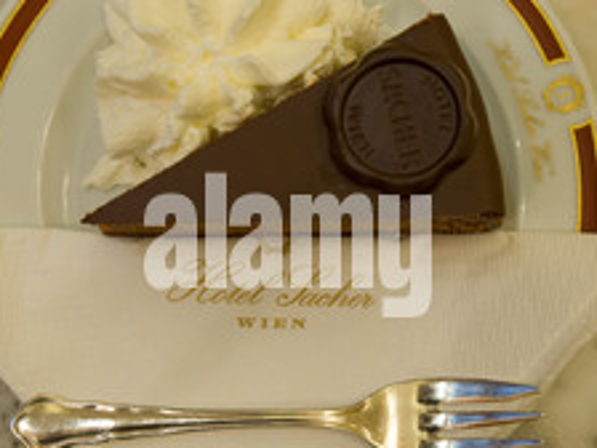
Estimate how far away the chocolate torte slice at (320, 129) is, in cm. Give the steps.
Edge pixels: (87, 225), (445, 18)
Actual span ≈ 11.7 cm
Span in the image = √((445 − 87)² + (225 − 18)²) = 414 px
Focal length ≈ 1510 px
Depth = focal length × actual span ÷ span in the image = 1510 × 11.7 ÷ 414 = 42.7 cm
